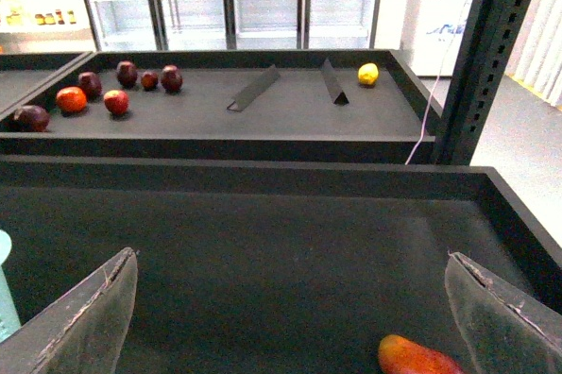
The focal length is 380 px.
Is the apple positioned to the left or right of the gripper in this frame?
Right, that's it.

